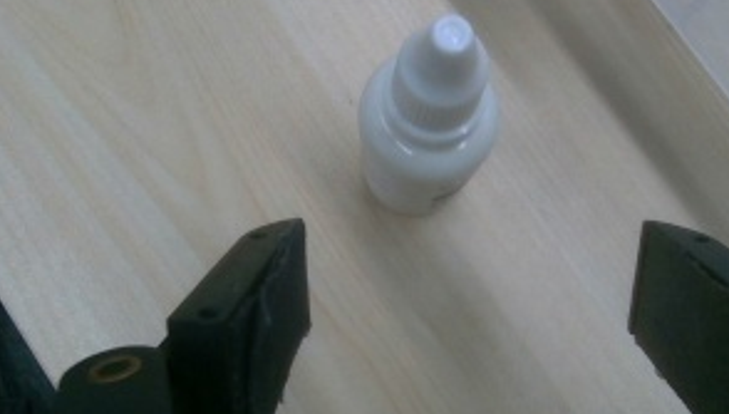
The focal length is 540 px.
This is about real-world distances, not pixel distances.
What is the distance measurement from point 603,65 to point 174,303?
0.496 ft

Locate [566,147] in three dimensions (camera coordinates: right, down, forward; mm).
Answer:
(64, -19, 165)

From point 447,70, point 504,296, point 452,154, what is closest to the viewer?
point 447,70

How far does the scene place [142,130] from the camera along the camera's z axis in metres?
0.17

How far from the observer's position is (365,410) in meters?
0.15

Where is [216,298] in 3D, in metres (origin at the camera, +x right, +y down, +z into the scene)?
(-0.019, 0.012, 0.074)

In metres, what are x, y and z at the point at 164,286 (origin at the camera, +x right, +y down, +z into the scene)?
(-0.057, 0.023, 0.161)

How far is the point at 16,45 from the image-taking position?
175 millimetres

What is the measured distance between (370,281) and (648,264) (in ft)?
0.28

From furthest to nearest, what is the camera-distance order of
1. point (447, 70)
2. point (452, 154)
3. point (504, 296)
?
point (504, 296)
point (452, 154)
point (447, 70)

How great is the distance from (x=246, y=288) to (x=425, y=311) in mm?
90

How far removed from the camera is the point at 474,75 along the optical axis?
0.289 feet

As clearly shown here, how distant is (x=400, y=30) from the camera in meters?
0.17

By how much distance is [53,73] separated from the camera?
0.567ft

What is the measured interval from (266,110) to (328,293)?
0.06 meters

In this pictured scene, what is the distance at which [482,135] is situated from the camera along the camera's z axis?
10.8 centimetres

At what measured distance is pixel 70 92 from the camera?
0.562 ft

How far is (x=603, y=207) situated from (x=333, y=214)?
3.29 inches

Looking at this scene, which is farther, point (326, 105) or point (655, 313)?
point (326, 105)

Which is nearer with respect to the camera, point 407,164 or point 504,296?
point 407,164

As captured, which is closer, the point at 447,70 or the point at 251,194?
the point at 447,70

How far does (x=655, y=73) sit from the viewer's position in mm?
168

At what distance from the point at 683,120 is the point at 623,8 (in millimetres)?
42
